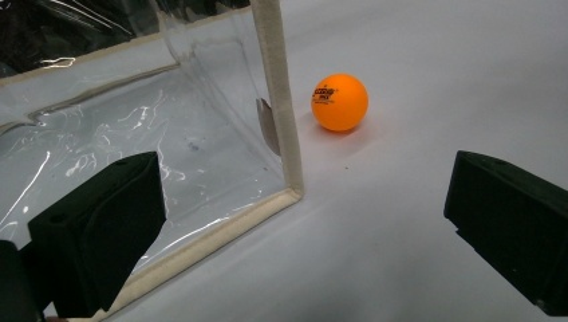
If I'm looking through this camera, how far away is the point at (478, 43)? 305mm
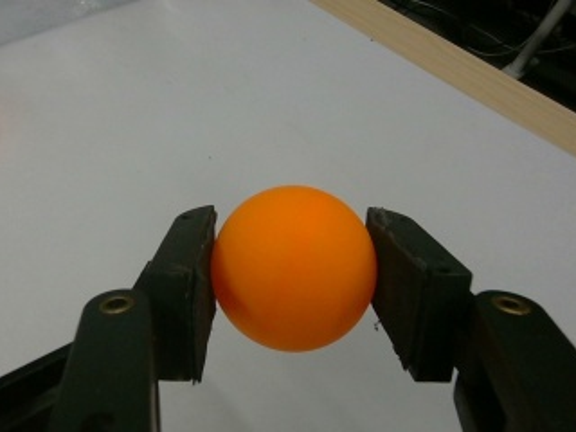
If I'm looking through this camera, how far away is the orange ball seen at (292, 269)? 81mm
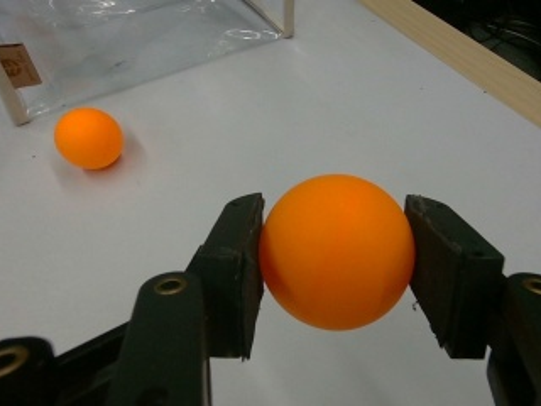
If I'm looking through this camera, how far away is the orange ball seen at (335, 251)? 80mm
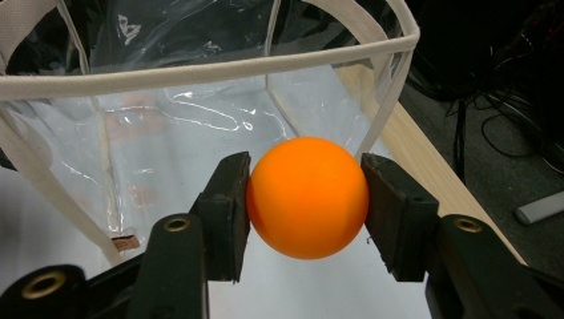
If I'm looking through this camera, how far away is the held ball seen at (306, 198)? 85mm
